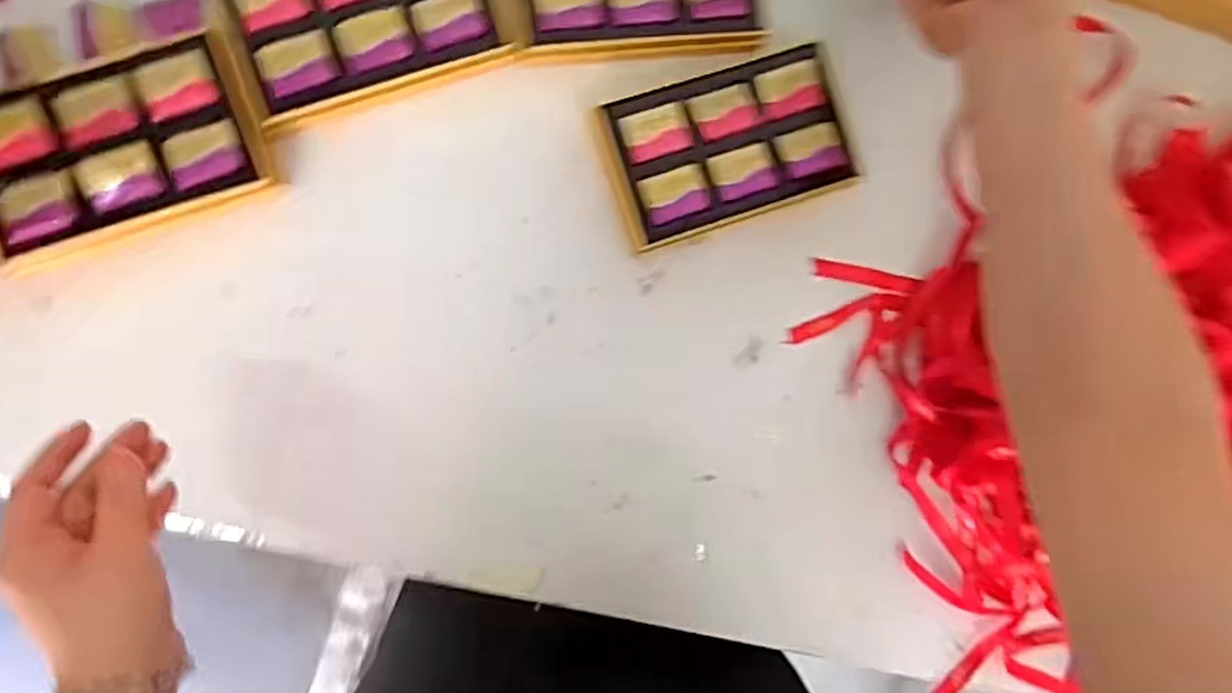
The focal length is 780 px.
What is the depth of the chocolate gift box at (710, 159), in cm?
52.8
